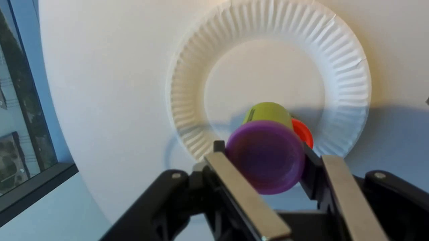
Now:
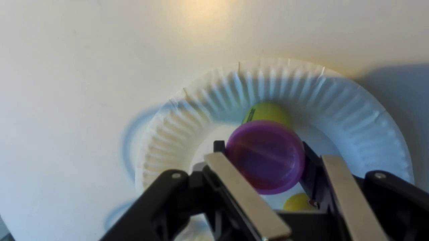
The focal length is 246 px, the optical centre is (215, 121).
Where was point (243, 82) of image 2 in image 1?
[274, 9]
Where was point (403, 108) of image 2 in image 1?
[379, 65]
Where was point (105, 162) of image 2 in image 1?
[145, 49]
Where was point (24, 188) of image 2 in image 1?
[73, 54]
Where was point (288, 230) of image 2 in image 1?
on the gripper
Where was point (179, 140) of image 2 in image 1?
[211, 43]
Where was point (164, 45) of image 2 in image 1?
out of view
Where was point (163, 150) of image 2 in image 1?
[197, 47]
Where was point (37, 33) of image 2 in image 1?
out of view
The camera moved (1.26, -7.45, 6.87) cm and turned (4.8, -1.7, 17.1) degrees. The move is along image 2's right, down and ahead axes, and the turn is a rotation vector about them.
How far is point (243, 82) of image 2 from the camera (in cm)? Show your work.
Same point in image 1: (274, 9)
Lens distortion: small
Without the rotation = (274, 9) rotated by (-4.8, 1.7, -17.1) degrees = (248, 19)
Shift in y = 19 - 82 = -63 px
Pixels from centre = 19 - 121 = -102 px
Depth = (focal length · move down - pixels from centre · move ahead) / shift = (246 · (-7.45) - (-102) · 6.87) / (-63) = (-1832.7 - (-700.74)) / (-63) = -1131.96 / (-63) = 18.0 cm
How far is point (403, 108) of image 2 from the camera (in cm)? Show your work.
Same point in image 1: (379, 65)
Lens distortion: small
Without the rotation = (379, 65) rotated by (-4.8, 1.7, -17.1) degrees = (365, 39)
Shift in y = 39 - 108 = -69 px
Pixels from centre = 39 - 121 = -82 px
Depth = (focal length · move down - pixels from centre · move ahead) / shift = (246 · (-7.45) - (-82) · 6.87) / (-69) = (-1832.7 - (-563.34)) / (-69) = -1269.36 / (-69) = 18.4 cm
